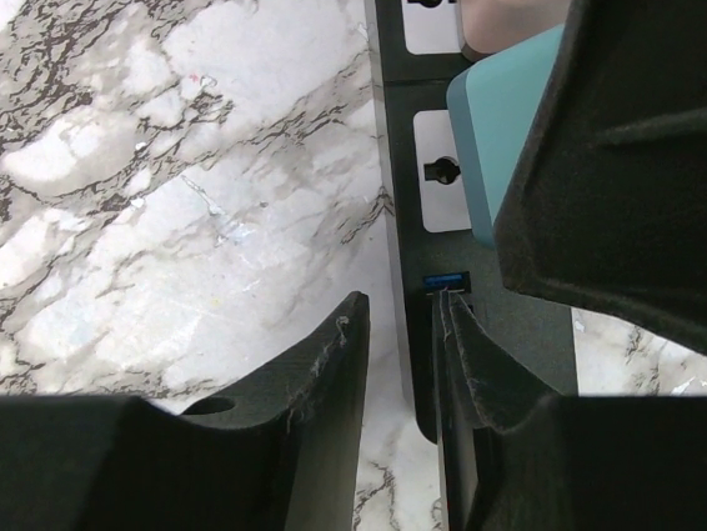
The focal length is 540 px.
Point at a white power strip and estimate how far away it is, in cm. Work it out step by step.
Location: (445, 209)
Endpoints: (430, 111), (447, 230)
Span in pixels = sqrt((447 - 430)^2 + (230 - 111)^2) = 120 px
Real span ≈ 3.3 cm
Distance = focal length * real span / span in pixels = 540 * 3.3 / 120 = 14.8 cm
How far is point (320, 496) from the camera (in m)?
0.081
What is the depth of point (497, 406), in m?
0.073
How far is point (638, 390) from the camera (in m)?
0.193
